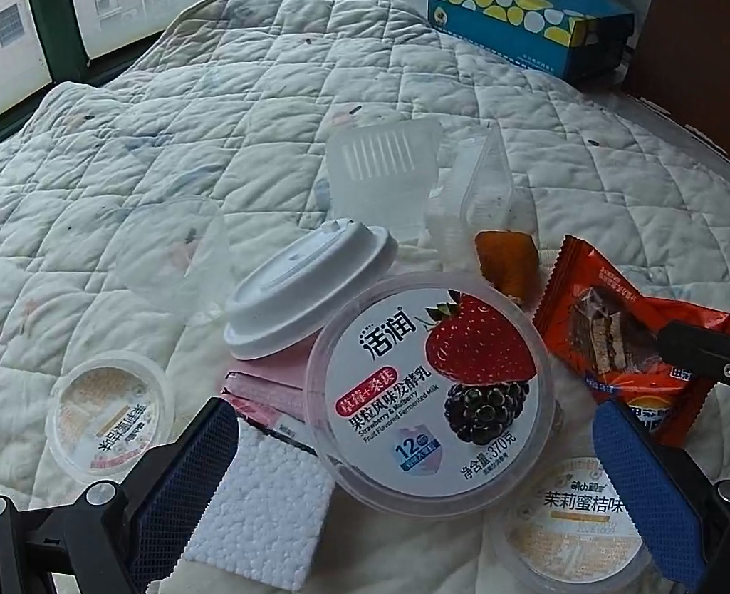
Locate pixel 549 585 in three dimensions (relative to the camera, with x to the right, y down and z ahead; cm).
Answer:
(6.2, 10.4, 12.1)

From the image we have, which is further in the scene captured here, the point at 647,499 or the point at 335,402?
the point at 335,402

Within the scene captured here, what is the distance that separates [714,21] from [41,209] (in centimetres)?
65.9

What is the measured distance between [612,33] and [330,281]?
0.46m

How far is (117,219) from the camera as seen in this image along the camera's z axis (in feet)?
0.95

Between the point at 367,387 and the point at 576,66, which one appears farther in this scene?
the point at 576,66

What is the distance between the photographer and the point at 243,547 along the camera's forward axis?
0.14 m

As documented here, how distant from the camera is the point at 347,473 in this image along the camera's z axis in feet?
0.46

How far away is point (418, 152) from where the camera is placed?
20.1 cm

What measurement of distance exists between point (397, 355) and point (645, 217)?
0.24 meters

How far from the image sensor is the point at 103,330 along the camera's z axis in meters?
0.23

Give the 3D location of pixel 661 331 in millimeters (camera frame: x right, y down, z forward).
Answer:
(121, 15, 150)

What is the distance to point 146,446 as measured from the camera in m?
0.16

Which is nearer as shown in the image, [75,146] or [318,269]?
[318,269]

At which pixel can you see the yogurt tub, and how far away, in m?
[429, 388], 0.147 m

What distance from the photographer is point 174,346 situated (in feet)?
0.75

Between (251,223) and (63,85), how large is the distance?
0.38 m

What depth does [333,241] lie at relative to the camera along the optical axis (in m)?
0.19
